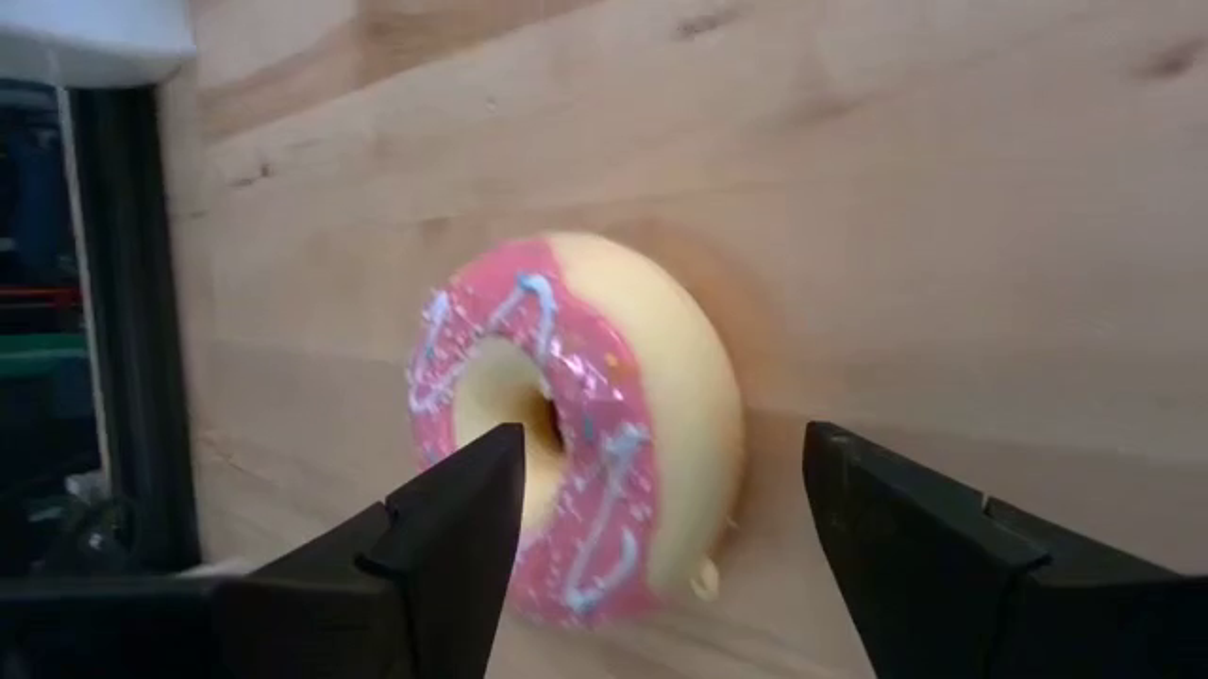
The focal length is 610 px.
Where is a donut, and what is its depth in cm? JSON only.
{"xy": [569, 347], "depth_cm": 11.3}
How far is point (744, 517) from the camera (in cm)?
12.7
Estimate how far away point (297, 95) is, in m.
0.22
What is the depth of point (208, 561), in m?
0.33
